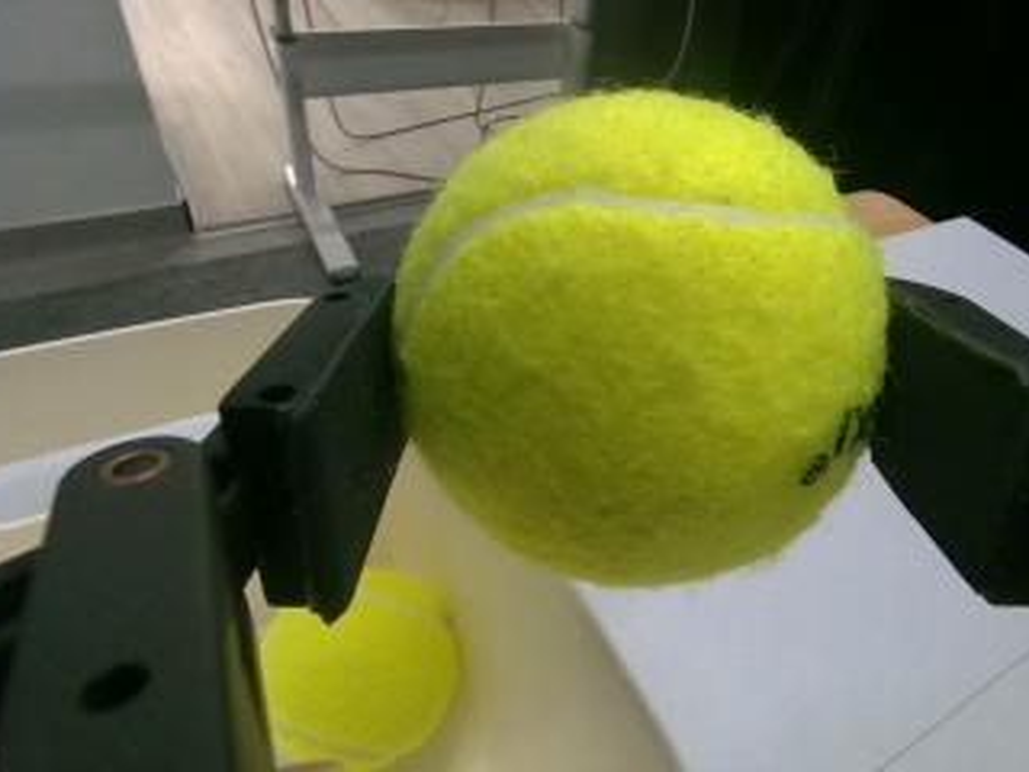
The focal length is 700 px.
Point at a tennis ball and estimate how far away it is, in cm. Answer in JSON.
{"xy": [638, 329], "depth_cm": 8.1}
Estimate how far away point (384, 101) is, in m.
2.354
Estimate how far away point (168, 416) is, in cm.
21.6
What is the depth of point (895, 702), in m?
0.295
